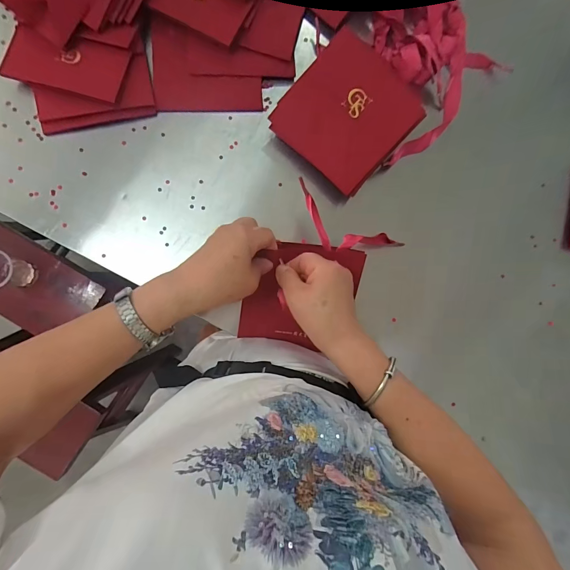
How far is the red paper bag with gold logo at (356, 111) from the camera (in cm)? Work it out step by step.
Opposite edges: (389, 65), (303, 158)
Actual span ≈ 15.9 cm
Apparent span = √((389 − 303)² + (158 − 65)²) = 127 px
Focal length ≈ 310 px
Depth = focal length × actual span ÷ apparent span = 310 × 15.9 ÷ 127 = 38.8 cm
